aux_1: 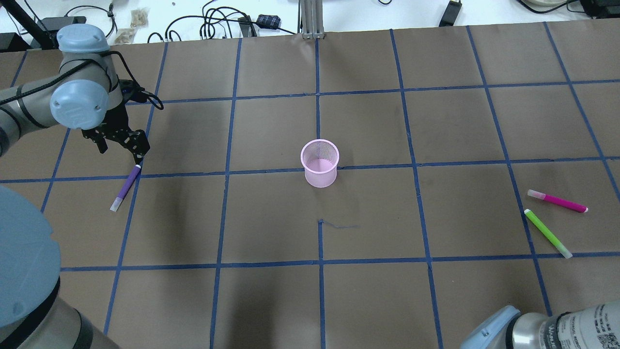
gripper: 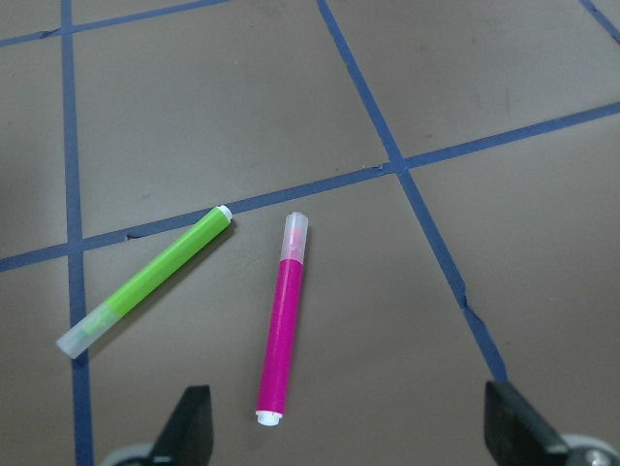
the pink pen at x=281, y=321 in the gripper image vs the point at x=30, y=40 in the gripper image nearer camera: the pink pen at x=281, y=321 in the gripper image
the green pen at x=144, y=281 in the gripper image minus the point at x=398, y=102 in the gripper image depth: -8 centimeters
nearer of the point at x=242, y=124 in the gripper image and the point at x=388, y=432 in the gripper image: the point at x=388, y=432 in the gripper image
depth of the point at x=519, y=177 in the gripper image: 33 centimeters
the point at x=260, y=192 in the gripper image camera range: 33 centimeters
